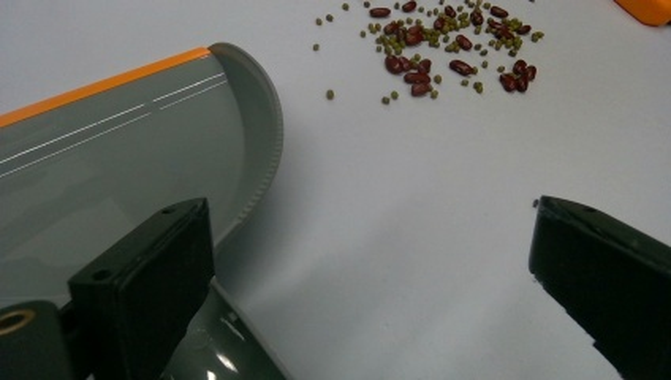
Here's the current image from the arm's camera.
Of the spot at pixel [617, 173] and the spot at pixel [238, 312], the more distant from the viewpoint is the spot at pixel [617, 173].
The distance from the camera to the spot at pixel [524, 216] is 0.171 m.
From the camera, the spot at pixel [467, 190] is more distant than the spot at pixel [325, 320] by 0.041 m.
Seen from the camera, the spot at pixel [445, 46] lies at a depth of 0.248 m.
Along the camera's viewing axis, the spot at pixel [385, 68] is 0.228 m out.
